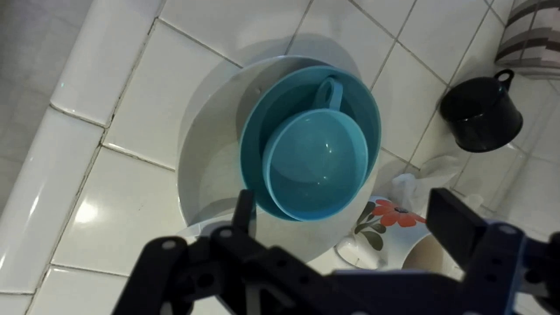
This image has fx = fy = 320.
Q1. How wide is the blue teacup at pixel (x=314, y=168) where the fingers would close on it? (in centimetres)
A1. 10

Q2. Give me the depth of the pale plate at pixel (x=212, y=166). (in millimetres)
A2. 294

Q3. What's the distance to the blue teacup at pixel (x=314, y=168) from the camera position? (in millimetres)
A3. 321

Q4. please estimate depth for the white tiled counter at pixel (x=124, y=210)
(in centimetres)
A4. 29

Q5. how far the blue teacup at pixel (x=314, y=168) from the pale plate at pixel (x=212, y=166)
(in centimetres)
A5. 10

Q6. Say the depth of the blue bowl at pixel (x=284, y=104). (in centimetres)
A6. 28

